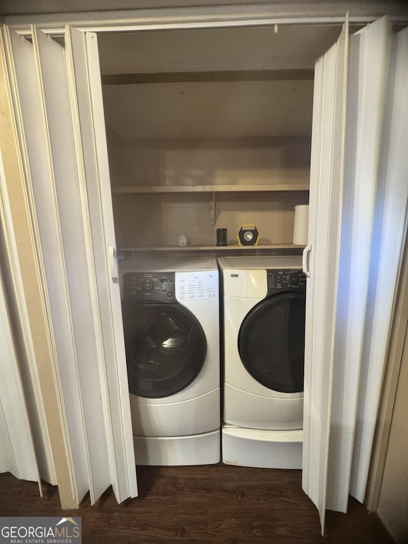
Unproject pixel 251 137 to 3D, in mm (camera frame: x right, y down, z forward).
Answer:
(368, -1043, 1661)

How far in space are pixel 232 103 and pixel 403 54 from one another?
0.75 meters

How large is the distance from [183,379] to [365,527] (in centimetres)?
101

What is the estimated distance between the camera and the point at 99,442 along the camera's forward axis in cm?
98

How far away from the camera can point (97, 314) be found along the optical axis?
2.78ft

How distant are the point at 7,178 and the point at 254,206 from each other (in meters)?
1.49

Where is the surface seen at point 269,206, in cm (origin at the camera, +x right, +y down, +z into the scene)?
(53, -53, 174)

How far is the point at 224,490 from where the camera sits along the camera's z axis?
43.0 inches

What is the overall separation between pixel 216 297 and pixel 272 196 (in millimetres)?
1107

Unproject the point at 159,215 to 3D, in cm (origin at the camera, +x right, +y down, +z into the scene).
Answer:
(-36, -47, 176)

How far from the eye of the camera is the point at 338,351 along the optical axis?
2.75ft

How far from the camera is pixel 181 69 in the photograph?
0.85 meters

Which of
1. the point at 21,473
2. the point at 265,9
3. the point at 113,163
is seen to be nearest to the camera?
the point at 265,9

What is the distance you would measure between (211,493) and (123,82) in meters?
2.07

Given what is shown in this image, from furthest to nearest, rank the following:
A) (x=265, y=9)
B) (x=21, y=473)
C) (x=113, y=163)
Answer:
(x=113, y=163), (x=21, y=473), (x=265, y=9)

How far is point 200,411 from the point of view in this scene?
113cm

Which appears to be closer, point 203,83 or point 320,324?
point 320,324

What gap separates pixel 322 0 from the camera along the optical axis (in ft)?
2.22

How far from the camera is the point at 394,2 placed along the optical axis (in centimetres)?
68

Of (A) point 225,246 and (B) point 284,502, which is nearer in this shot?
(B) point 284,502

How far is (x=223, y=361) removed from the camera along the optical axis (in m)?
1.15

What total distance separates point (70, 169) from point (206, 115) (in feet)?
3.17

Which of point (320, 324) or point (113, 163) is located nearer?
point (320, 324)
